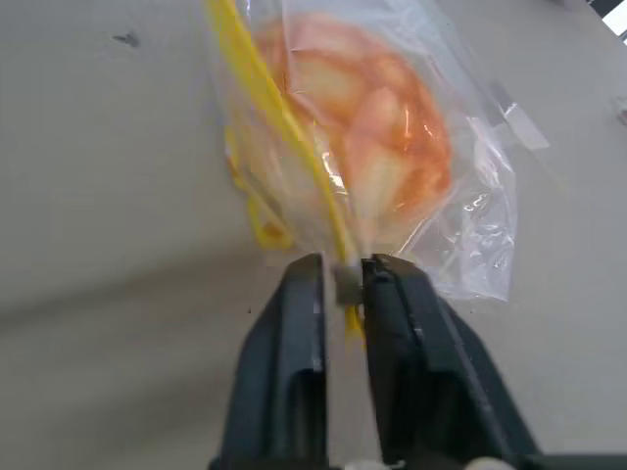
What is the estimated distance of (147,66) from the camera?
0.14 meters

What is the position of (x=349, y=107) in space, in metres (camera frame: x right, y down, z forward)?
(0.012, -0.038, 0.112)

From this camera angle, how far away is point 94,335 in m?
0.10

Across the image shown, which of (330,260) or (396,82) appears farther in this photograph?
(396,82)

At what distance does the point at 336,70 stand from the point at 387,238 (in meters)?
0.05

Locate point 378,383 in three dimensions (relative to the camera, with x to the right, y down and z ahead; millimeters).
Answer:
(13, 27, 73)

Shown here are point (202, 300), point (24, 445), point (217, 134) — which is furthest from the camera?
point (217, 134)

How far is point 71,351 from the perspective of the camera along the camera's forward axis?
94 mm

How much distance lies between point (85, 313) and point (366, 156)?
0.09m

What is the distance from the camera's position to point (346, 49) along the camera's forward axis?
0.12 m

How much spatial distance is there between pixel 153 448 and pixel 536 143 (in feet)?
0.89

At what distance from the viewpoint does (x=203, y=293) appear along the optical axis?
11.2cm

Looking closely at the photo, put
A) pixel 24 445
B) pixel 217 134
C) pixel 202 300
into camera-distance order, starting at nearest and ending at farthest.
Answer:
pixel 24 445
pixel 202 300
pixel 217 134

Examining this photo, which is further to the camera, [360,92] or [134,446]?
[360,92]

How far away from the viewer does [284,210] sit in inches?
4.27

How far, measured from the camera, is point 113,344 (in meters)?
0.10

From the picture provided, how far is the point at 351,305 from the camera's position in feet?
0.30

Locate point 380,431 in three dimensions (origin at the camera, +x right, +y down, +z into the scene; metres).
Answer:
(0.014, 0.036, 0.072)

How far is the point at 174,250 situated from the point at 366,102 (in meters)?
0.07

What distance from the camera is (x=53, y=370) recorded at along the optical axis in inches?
3.57

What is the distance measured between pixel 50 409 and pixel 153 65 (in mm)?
121

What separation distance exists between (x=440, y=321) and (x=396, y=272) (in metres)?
0.01

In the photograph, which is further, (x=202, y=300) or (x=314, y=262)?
(x=202, y=300)
